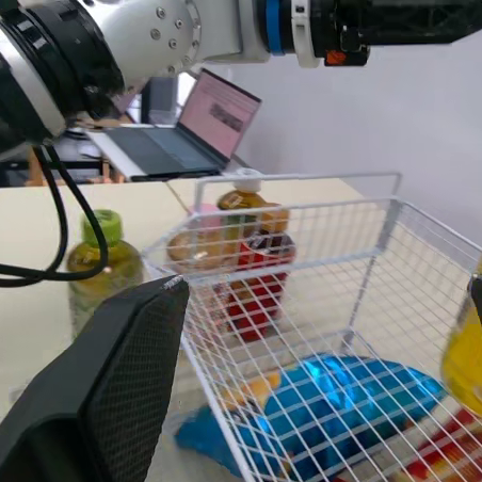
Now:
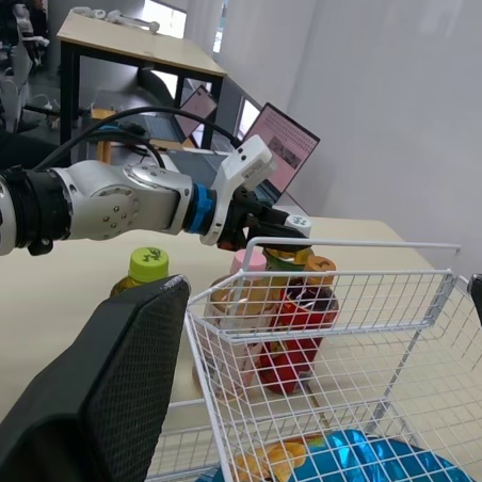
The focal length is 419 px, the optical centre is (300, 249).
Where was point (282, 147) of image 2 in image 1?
[223, 112]
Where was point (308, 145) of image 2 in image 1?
[250, 107]
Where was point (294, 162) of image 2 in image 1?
[237, 125]
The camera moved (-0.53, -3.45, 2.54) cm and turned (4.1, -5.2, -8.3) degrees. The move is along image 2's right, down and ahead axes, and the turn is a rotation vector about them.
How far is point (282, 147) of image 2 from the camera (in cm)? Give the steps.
Same point in image 1: (223, 112)
Lens distortion: small
Without the rotation = (223, 112) rotated by (-4.1, 5.2, 8.3) degrees = (281, 139)
Disparity in y = 139 - 147 = -8 px, too small to triangulate
Estimated depth ≈ 117.8 cm
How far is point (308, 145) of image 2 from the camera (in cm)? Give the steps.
Same point in image 1: (250, 107)
Lens distortion: small
Without the rotation = (250, 107) rotated by (-4.1, 5.2, 8.3) degrees = (307, 137)
Disparity in y = 137 - 145 = -8 px, too small to triangulate
Estimated depth ≈ 111.9 cm
